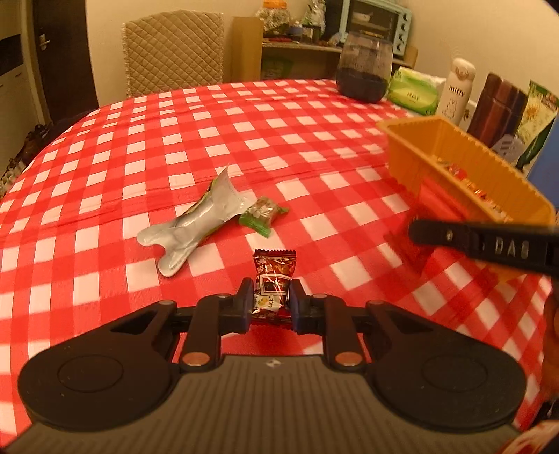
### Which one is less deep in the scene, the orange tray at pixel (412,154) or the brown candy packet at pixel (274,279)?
The brown candy packet.

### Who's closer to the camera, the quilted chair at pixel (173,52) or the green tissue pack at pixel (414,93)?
The green tissue pack.

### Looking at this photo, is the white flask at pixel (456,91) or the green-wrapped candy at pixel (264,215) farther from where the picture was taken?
The white flask.

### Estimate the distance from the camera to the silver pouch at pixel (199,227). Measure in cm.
20.8 cm.

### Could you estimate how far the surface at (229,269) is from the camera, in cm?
20.3 cm.

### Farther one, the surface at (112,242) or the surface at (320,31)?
The surface at (320,31).

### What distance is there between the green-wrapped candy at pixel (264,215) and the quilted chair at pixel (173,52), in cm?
100.2 cm.

